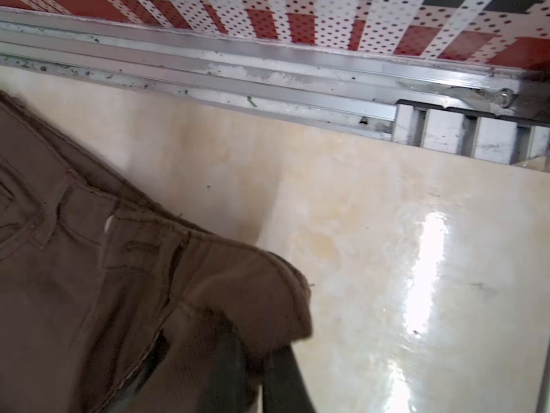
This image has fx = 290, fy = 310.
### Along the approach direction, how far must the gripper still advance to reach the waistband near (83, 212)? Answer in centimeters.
10.7cm along the approach axis.

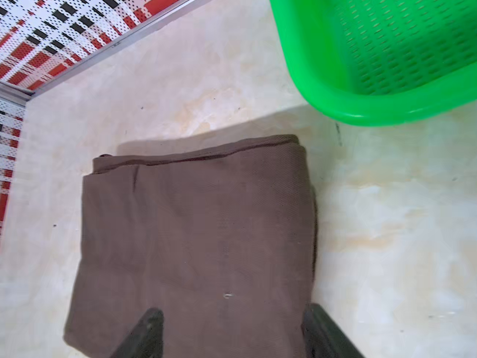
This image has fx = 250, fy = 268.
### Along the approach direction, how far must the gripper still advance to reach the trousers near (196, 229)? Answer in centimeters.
15.8cm along the approach axis.

